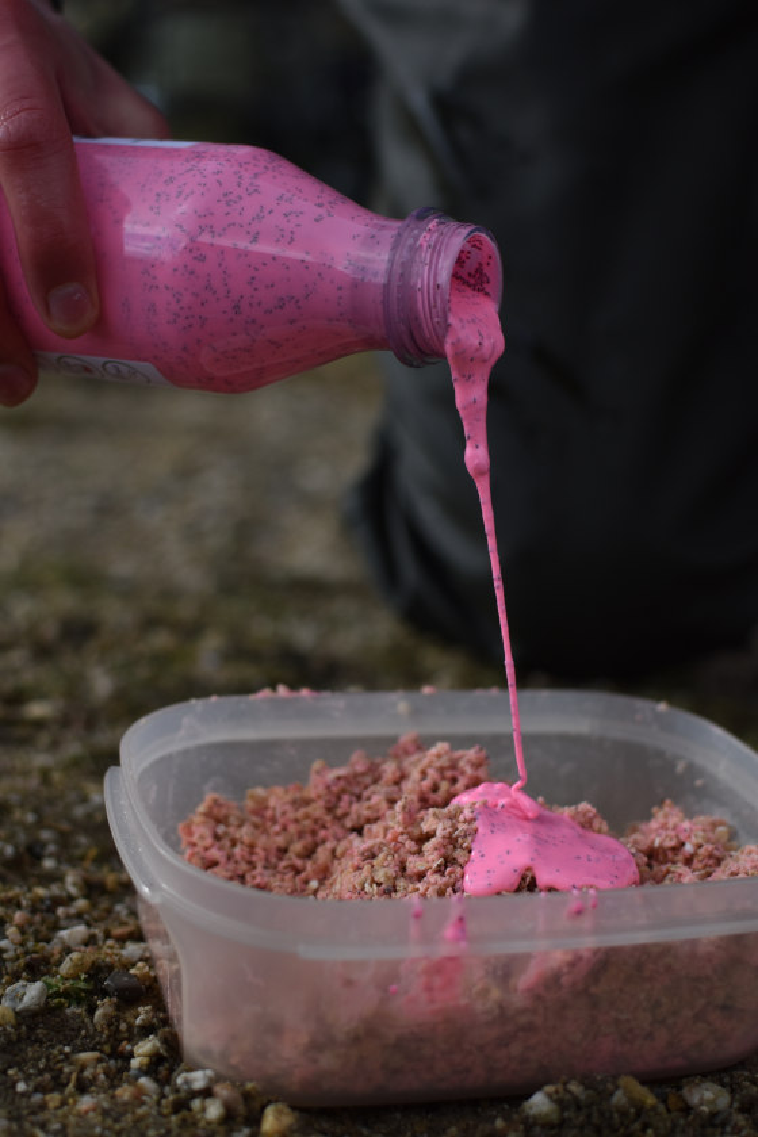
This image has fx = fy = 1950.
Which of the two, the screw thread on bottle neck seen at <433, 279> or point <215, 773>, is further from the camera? Point <215, 773> is farther.
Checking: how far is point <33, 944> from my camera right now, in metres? Maybe 0.543 metres.
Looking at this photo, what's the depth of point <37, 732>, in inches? It's 27.7 inches away.
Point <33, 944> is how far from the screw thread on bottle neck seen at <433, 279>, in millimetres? Approximately 215 millimetres.
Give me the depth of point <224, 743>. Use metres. Depth: 0.570 metres.
